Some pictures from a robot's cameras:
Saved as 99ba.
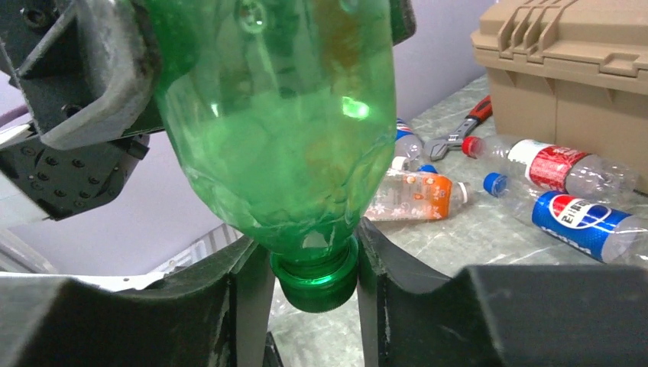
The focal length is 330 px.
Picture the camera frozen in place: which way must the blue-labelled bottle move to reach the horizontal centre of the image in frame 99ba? left
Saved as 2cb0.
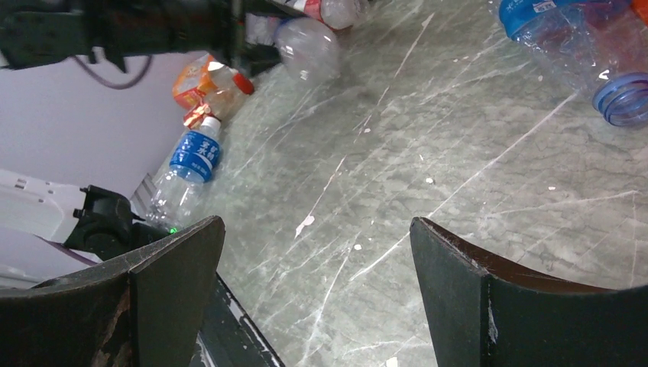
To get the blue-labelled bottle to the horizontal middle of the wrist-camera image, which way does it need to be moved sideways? right
